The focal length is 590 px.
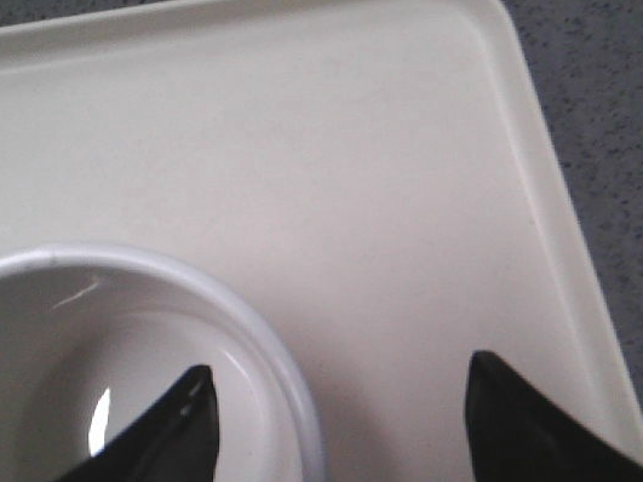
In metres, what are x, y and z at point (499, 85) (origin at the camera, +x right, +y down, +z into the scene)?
(0.069, -0.060, 0.230)

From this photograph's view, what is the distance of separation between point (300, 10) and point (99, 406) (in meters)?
0.155

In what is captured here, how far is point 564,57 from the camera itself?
23.8cm

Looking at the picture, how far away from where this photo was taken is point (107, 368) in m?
0.193

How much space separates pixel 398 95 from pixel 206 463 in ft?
0.534

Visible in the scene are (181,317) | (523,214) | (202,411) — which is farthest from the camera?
(523,214)

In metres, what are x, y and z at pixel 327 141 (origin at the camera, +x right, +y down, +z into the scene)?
(0.002, -0.037, 0.219)

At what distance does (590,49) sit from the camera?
0.789 ft

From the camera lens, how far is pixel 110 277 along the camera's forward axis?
14.9 cm

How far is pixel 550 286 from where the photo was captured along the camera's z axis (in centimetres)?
21.6

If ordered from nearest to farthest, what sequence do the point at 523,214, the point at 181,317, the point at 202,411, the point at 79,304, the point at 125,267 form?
the point at 202,411, the point at 125,267, the point at 79,304, the point at 181,317, the point at 523,214

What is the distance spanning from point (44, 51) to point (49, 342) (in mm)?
101

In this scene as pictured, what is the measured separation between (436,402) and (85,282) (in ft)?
0.395

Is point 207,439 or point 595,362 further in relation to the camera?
point 595,362

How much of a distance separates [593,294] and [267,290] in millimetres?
116

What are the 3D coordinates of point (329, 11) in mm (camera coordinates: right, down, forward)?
(3, -87, 226)

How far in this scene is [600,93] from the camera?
23.7 cm

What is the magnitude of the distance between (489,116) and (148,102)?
0.127 meters

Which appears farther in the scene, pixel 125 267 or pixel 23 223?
pixel 23 223

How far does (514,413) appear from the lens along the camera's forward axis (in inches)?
3.49

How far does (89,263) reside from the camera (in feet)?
0.451

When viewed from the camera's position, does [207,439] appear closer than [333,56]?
Yes

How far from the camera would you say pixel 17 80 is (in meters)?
0.209
